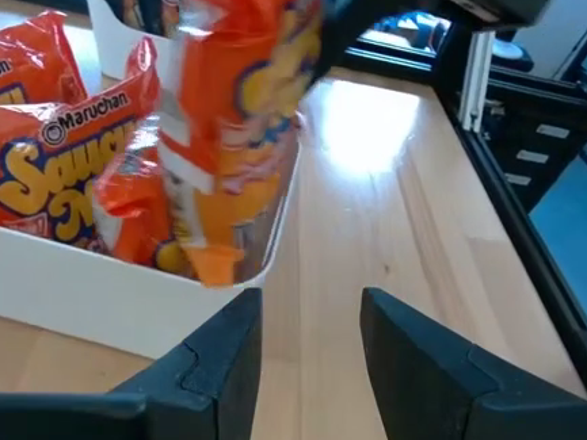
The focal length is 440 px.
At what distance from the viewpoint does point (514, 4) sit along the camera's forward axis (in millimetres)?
192

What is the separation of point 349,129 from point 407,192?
4.22 inches

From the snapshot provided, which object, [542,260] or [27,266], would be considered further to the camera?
[542,260]

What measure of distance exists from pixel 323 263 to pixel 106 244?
0.533ft

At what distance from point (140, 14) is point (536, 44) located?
11.411ft

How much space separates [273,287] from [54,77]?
0.180 meters

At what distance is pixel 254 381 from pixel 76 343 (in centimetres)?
17.8

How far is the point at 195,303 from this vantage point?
0.184 metres

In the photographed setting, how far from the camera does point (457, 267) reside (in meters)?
0.346

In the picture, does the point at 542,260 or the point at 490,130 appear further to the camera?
the point at 490,130

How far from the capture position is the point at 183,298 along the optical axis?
7.21 inches

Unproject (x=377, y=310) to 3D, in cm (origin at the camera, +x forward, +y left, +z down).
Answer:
(9.2, -1.7, 1.9)

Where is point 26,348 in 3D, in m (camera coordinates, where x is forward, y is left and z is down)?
(0.218, 0.139, 0.067)

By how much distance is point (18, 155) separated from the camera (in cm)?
19.2

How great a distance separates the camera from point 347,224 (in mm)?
353

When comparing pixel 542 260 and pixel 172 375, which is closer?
pixel 172 375

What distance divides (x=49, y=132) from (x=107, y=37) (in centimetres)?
25.0

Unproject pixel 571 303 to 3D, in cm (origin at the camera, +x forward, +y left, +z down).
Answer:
(33.6, -20.7, 6.3)

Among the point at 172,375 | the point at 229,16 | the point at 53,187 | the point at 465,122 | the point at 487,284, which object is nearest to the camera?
the point at 172,375

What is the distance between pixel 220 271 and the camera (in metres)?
0.173

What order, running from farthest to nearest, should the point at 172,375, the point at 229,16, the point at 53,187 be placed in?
the point at 53,187 > the point at 229,16 > the point at 172,375

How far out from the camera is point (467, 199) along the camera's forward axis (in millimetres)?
422

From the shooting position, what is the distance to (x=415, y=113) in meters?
0.539
